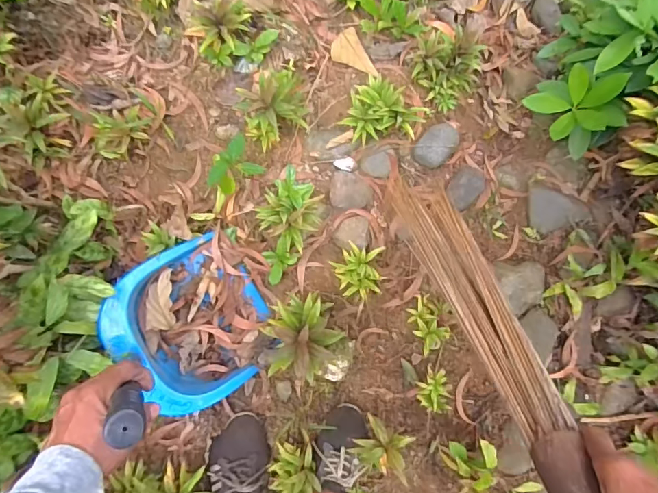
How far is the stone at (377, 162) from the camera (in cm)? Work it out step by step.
Edges: (359, 164), (390, 164)
Real size ≈ 7.3 cm
Size in the image = 390 - 359 = 31 px
Focal length ≈ 460 px
Depth = focal length * real size / size in the image = 460 * 7.3 / 31 = 108.3 cm
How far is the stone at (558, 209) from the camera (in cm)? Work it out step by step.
Edges: (527, 210), (589, 210)
Real size ≈ 15.1 cm
Size in the image = 589 - 527 = 62 px
Depth = focal length * real size / size in the image = 460 * 15.1 / 62 = 112.0 cm
